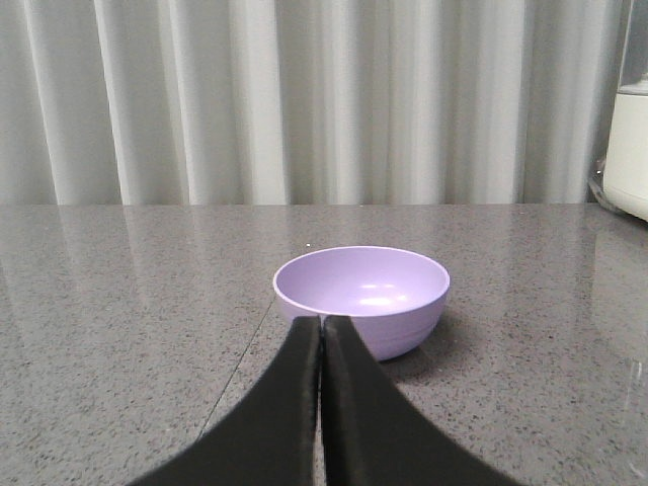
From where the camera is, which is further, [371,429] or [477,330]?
[477,330]

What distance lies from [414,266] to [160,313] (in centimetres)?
23.6

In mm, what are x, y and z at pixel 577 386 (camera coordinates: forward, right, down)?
(336, 168, 106)

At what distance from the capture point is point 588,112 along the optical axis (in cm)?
74.5

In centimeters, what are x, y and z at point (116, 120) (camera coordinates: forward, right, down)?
(83.7, -34.3, -17.6)

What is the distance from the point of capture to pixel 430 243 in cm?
62.2

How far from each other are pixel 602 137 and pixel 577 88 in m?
0.08

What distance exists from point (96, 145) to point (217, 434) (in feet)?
3.06

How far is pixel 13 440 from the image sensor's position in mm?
307

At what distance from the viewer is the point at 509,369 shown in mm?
359

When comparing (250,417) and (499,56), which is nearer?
(250,417)

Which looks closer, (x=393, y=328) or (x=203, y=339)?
(x=393, y=328)

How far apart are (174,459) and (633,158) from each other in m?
0.70

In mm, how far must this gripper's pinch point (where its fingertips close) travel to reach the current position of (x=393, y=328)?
214

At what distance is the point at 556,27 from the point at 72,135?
31.44 inches

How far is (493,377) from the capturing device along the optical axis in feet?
1.15

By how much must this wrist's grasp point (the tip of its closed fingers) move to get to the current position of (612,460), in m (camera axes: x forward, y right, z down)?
(0.153, 0.155, 0.096)

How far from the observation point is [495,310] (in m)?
0.44

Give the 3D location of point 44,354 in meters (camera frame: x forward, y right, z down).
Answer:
(0.404, -0.224, 0.102)

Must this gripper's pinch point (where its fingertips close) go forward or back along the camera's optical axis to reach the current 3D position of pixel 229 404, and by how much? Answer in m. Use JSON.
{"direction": "forward", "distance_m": 0.213}

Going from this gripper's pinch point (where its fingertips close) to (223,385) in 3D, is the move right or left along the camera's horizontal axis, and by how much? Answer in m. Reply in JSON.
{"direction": "left", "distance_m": 0.071}

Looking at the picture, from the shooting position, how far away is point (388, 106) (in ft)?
2.62

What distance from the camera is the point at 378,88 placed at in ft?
2.59

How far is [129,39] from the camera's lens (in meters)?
0.81

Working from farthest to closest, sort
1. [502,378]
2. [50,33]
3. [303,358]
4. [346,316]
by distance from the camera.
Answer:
[50,33] → [502,378] → [346,316] → [303,358]

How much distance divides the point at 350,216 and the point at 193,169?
0.939 ft

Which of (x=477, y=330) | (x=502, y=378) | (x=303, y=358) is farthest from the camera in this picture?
(x=477, y=330)
